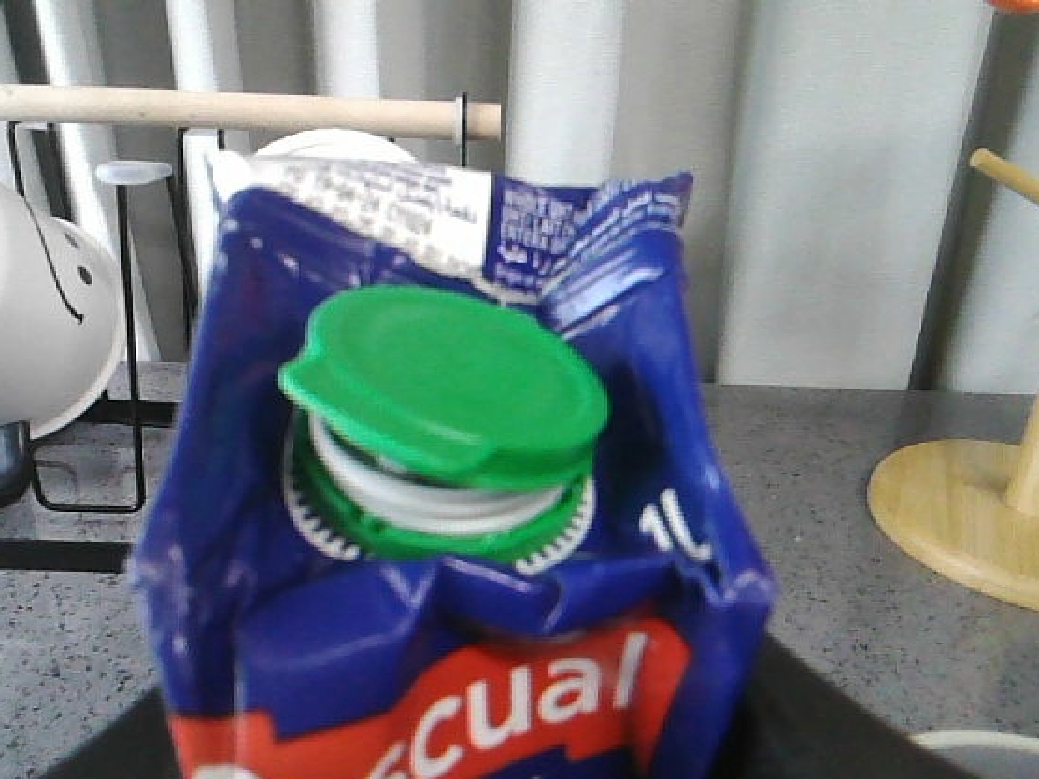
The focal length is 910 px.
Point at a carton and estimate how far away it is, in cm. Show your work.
Location: (462, 619)
Endpoints: (146, 524), (744, 524)
Size in pixels = 744 - 146 = 598 px
Real size: about 4.6 cm
Depth = focal length * real size / size in pixels = 910 * 4.6 / 598 = 7.0 cm
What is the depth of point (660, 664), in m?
0.08
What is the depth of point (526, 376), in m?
0.08
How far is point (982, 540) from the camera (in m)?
0.39
